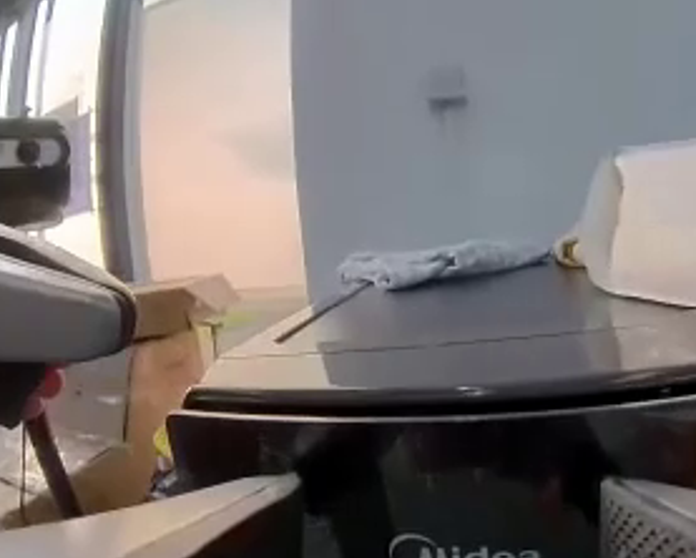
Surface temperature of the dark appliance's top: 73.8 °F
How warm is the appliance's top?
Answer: 73.8 °F
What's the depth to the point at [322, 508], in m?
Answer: 0.099
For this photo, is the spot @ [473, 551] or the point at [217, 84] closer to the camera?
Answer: spot @ [473, 551]
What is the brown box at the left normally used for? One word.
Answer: Storage
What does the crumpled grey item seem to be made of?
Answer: It seems to be made of soft fabric.
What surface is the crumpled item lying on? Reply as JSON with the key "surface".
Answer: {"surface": "top of a dark, glossy appliance"}
